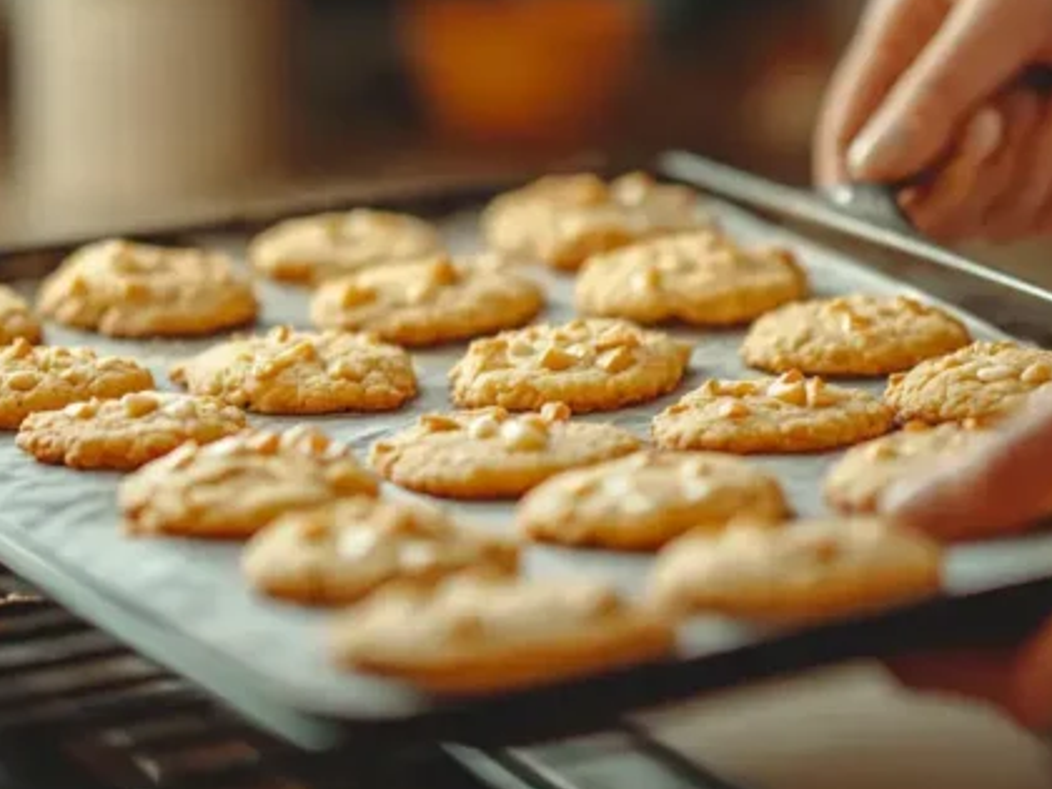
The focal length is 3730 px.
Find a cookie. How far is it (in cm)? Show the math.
Location: (497, 632)
Endpoints: (331, 637), (672, 629)
Size in pixels = √((672 − 331)² + (637 − 629)²) = 341 px
Physical size ≈ 8.3 cm
Distance from the camera = focal length × physical size ÷ size in pixels = 3730 × 8.3 ÷ 341 = 90.8 cm
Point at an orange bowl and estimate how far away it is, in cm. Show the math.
Location: (524, 58)
Endpoints: (414, 68), (642, 46)
Size in pixels = √((642 − 414)² + (68 − 46)²) = 229 px
Physical size ≈ 12.2 cm
Distance from the camera = focal length × physical size ÷ size in pixels = 3730 × 12.2 ÷ 229 = 198.7 cm
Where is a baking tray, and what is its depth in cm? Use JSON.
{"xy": [286, 637], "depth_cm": 95.1}
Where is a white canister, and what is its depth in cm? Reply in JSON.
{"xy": [144, 71], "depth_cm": 186.7}
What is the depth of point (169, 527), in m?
1.014
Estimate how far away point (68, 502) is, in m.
1.050
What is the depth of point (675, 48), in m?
2.184
